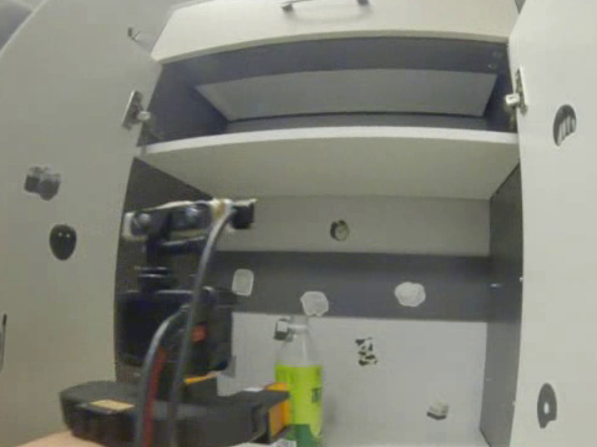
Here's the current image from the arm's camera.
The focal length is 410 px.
Give the pixel coordinates of a cabinet.
Answer:
337,50
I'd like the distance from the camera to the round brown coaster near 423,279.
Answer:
I can't find the round brown coaster in this picture.
